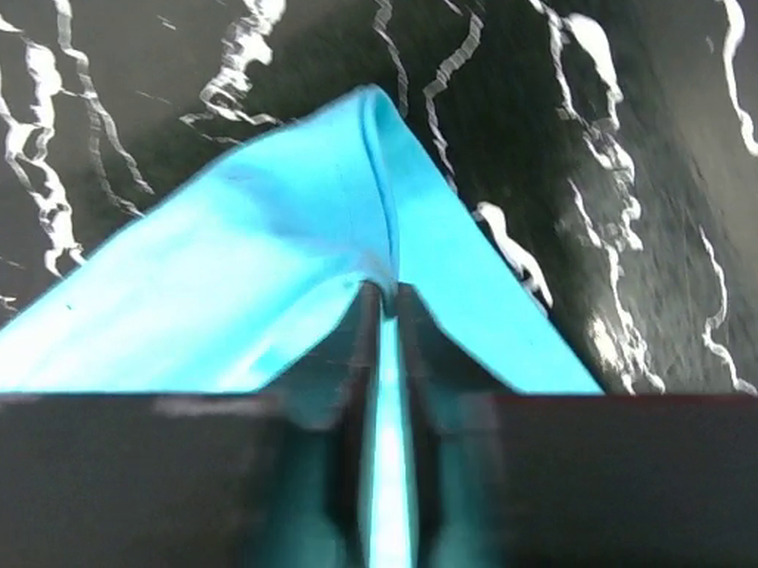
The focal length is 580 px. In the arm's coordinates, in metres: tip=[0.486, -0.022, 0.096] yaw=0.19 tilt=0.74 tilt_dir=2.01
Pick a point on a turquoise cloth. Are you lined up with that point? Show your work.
Turquoise cloth: at (221, 285)
Spot straight below the gripper: (432, 243)
Error right in the picture ≈ -0.073 m
Error up in the picture ≈ -0.013 m
Picture right, in the arm's axes = (cos(yaw), sin(yaw)) = (cos(0.19), sin(0.19)) = (0.982, 0.189)
Picture up, in the arm's axes = (-sin(yaw), cos(yaw)) = (-0.189, 0.982)
Move = error right · picture right + error up · picture up = -0.073 · (0.982, 0.189) + (-0.013) · (-0.189, 0.982) = (-0.069, -0.027) m
New position = tip + move = (0.486, -0.022) + (-0.069, -0.027) = (0.417, -0.049) m
Distance to move = √((-0.069)² + (-0.027)²) = 0.074 m
Lined up (within 0.02 m)? 0.074 ≥ 0.02, so no
